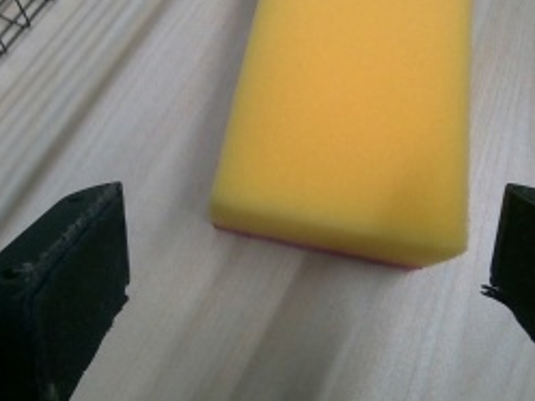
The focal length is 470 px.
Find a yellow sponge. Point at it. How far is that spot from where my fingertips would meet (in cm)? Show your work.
Where the fingertips would meet: at (309, 208), depth ≈ 11.4 cm
Yellow sponge: at (341, 175), depth ≈ 12.9 cm
Forward = object depth − fingertip depth = 12.9 − 11.4 = 1.5 cm
Right of the fingertips ≈ 1.0 cm
Down from the fingertips ≈ -0.8 cm
Total distance = √(forward² + right² + down²) = √(1.5² + 1.0² + (-0.8)²) = 2.0 cm
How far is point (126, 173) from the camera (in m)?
0.153
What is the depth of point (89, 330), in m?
0.077
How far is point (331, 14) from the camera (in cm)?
14.6
